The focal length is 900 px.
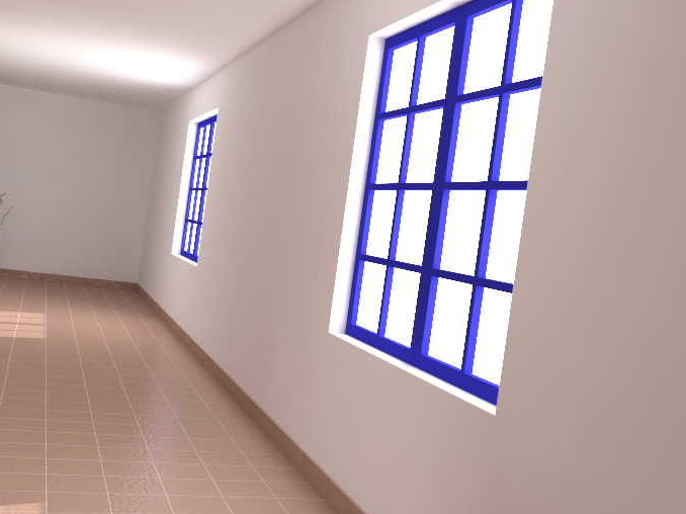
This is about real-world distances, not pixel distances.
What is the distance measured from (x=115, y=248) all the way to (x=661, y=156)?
435 inches

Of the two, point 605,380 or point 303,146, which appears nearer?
point 605,380

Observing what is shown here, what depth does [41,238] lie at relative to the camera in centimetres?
1214

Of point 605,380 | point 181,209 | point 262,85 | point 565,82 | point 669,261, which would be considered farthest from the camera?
point 181,209

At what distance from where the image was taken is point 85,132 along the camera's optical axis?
12.2 m

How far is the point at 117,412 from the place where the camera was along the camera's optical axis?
204 inches

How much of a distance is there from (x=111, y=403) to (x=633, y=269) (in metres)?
3.94

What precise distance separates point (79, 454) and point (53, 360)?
95.3 inches

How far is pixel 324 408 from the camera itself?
4229 mm

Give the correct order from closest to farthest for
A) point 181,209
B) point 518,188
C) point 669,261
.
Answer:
point 669,261 → point 518,188 → point 181,209

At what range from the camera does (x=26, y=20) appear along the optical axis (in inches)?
280

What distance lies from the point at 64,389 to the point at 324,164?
7.42 feet

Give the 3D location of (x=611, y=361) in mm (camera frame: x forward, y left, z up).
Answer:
(2185, -660, -257)

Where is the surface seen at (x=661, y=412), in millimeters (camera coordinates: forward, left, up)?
(1991, -713, -348)

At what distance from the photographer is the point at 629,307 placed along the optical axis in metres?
2.14

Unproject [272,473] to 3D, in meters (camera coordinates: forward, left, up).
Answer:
(4.34, 0.34, -1.04)

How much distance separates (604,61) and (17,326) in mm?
6627

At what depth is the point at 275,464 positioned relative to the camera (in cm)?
449

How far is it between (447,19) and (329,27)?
1.44 metres

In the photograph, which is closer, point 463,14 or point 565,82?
point 565,82

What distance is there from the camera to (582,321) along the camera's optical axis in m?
2.32

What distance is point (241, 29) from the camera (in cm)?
629

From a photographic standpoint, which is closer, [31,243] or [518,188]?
[518,188]
